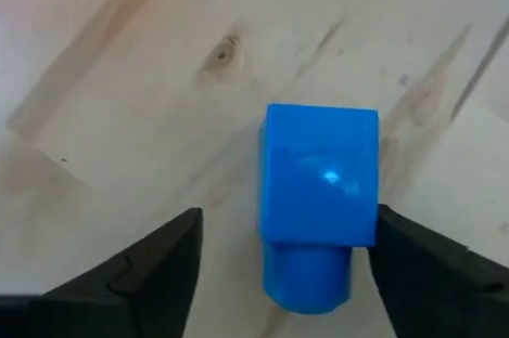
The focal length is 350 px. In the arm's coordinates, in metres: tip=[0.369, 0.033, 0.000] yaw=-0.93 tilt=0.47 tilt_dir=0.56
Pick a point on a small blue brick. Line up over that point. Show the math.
Small blue brick: pixel (319, 144)
Where the gripper would land: (284, 220)
Offset right in the image ≈ 0.008 m
Offset up in the image ≈ 0.020 m
Image right, in the arm's axes = (cos(yaw), sin(yaw)) = (cos(-0.93), sin(-0.93)) = (0.598, -0.802)
Image up, in the arm's axes = (-sin(yaw), cos(yaw)) = (0.802, 0.598)
Move = offset right × image right + offset up × image up = 0.008 × (0.598, -0.802) + 0.020 × (0.802, 0.598) = (0.021, 0.006) m
Goal = tip + move = (0.369, 0.033) + (0.021, 0.006) = (0.390, 0.039) m
Length of the move = √(0.021² + 0.006²) = 0.022 m
Lined up to begin with (within 0.02 m)? 0.022 ≥ 0.02, so no
